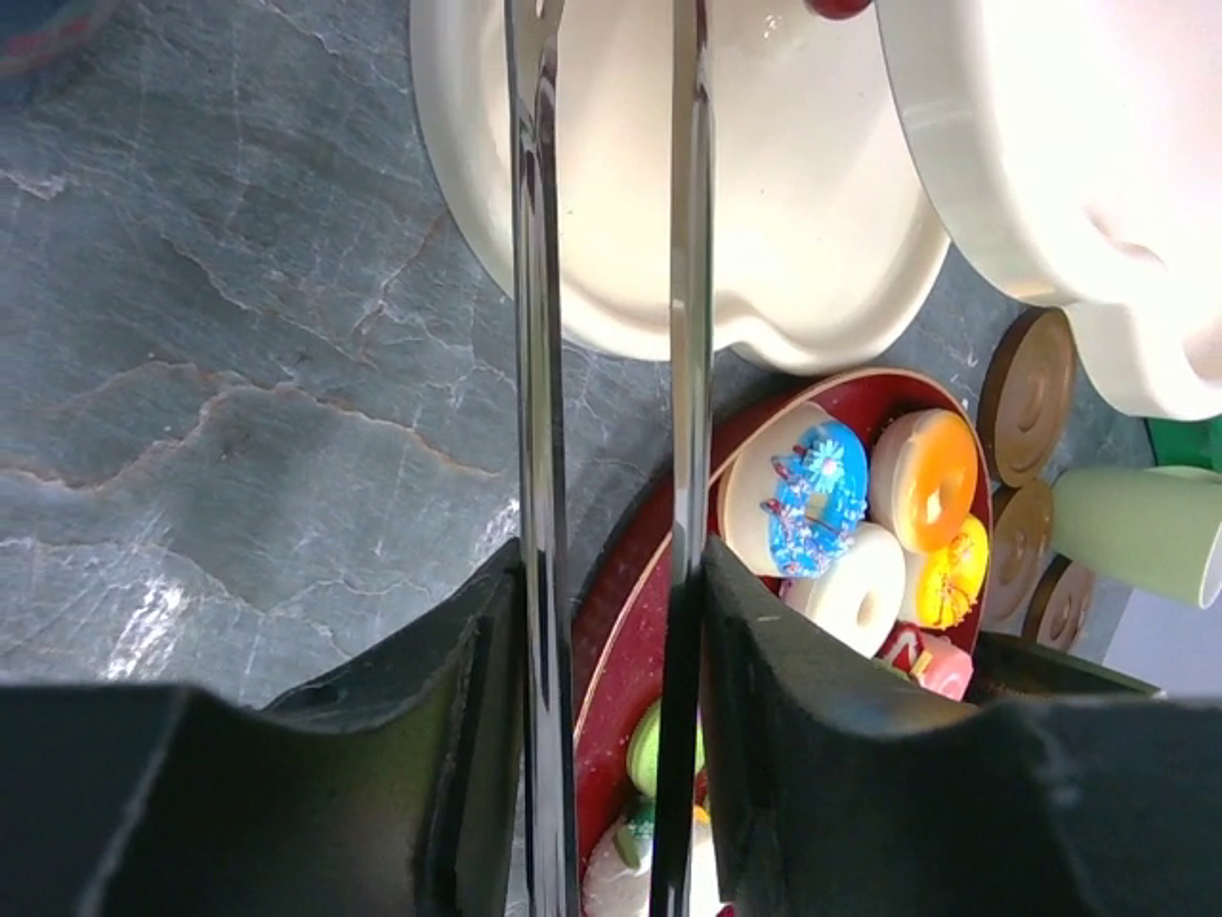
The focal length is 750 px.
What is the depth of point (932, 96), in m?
0.102
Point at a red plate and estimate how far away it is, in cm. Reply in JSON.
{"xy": [621, 619], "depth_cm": 23.7}
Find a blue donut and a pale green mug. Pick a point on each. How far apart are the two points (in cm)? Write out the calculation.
Blue donut: at (825, 467), depth ≈ 26.7 cm
Pale green mug: at (1142, 530), depth ≈ 48.1 cm
Difference in the image plane ≈ 26.9 cm
Depth difference = 48.1 - 26.7 = 21.4 cm
Total distance = √(difference in the image plane² + depth difference²) = √(26.9² + 21.4²) = 34.4 cm
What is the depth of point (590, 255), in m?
0.223
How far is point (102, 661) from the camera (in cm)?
17.0
